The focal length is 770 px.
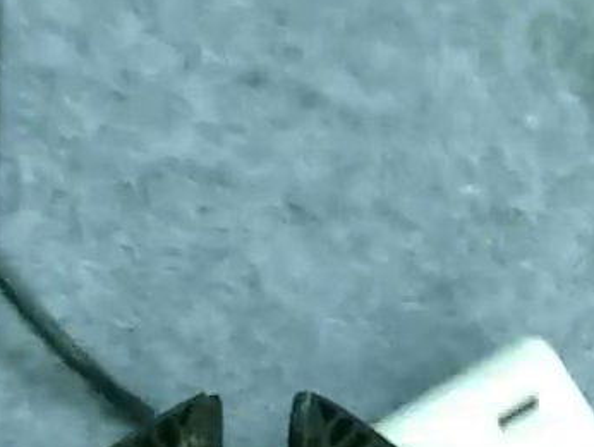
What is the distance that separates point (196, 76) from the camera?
0.14 metres

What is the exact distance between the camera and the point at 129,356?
139mm

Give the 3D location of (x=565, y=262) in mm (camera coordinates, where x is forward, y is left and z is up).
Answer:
(140, -48, -7)

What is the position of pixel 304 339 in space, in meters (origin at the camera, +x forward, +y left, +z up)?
(0.139, -0.001, -0.021)

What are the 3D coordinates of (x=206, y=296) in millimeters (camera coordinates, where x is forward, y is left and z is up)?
(139, 16, -13)

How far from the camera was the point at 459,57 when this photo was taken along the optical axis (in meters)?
0.14

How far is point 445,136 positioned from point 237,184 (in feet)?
0.12

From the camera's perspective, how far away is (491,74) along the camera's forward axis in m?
0.14

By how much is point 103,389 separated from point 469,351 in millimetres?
66

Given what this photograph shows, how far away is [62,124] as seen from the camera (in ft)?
0.45

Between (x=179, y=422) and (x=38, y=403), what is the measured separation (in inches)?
1.73

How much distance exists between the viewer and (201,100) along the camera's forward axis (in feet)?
0.45

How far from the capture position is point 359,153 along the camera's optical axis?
0.454ft

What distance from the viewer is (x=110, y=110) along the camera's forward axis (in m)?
0.14

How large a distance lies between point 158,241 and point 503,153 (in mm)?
63

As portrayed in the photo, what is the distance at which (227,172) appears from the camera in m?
0.14

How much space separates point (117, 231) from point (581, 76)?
0.09 m

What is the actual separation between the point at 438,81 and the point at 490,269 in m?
0.03
